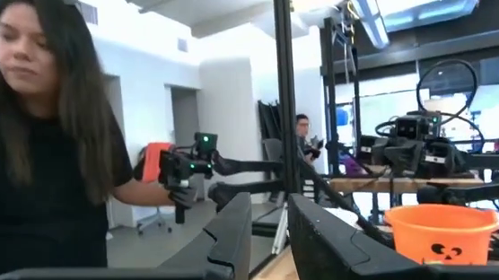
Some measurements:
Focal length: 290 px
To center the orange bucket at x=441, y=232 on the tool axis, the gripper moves 0.28 m to the right and 0.20 m down.
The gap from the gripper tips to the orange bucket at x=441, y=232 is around 0.44 m.
